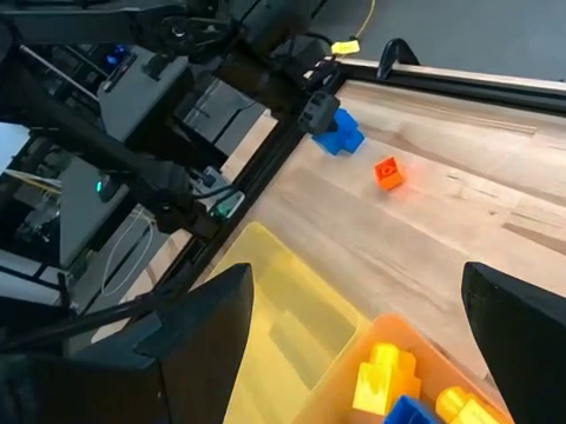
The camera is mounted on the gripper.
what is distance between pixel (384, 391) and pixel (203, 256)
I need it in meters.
It comes to 0.44 meters.

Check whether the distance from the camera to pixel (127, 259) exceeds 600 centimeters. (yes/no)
No.

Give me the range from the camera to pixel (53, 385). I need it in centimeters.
Depth: 4 centimeters.

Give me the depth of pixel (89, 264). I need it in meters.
I'd estimate 3.60 meters.

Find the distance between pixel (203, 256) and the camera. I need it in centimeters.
69 centimeters or so.

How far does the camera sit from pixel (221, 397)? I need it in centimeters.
It's about 9 centimeters away.

